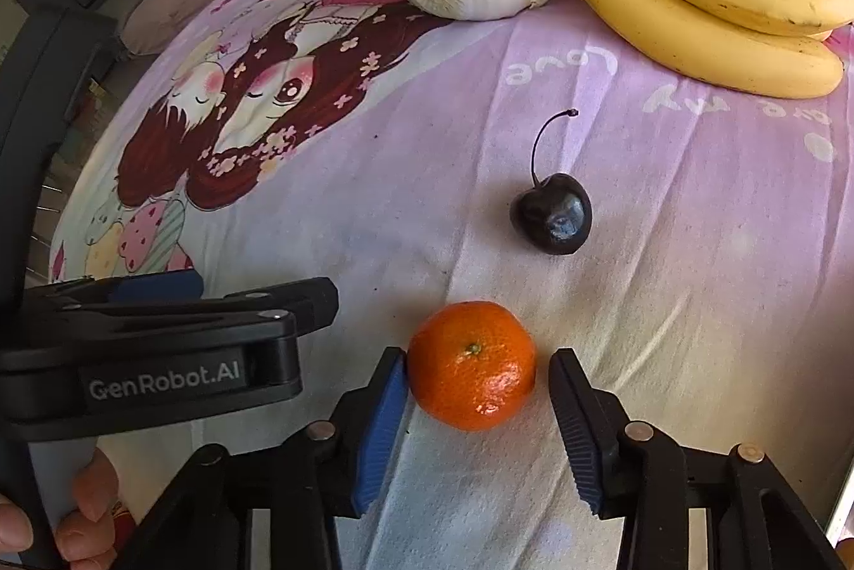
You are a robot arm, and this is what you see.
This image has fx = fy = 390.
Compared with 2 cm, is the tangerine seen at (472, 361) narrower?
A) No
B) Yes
A
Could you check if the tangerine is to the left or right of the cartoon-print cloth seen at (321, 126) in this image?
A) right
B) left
A
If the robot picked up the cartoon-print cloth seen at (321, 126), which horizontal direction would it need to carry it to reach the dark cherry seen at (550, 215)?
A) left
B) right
B
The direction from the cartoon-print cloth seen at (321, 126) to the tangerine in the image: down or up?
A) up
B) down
B
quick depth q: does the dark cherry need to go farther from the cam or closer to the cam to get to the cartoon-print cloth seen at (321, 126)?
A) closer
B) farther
B
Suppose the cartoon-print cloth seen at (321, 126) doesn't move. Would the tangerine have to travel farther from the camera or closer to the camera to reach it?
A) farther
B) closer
A
